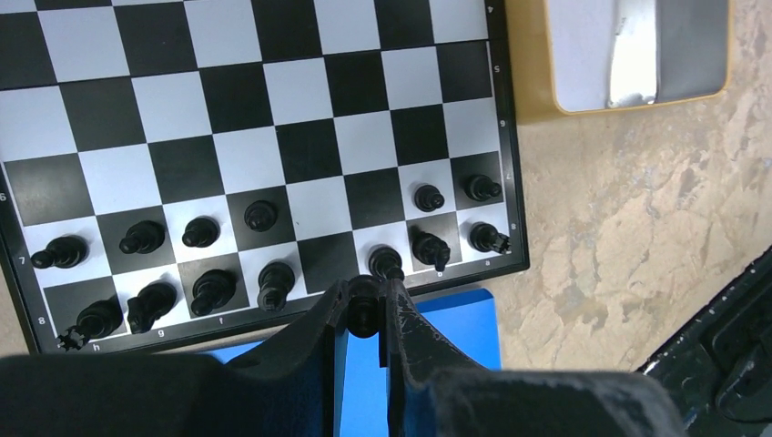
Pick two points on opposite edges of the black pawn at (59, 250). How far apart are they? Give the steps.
True size ≈ 1.4 cm
Edge pixels: (59, 238), (59, 267)
Apparent size = 267 - 238 = 29 px
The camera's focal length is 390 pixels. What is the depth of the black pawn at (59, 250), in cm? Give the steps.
Distance from the camera = focal length * true size / apparent size = 390 * 1.4 / 29 = 18.8 cm
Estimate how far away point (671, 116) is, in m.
0.277
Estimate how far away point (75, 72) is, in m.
0.184
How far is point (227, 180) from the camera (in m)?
0.204
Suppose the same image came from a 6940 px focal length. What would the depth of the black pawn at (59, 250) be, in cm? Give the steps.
Distance from the camera = focal length * true size / apparent size = 6940 * 1.4 / 29 = 335.0 cm
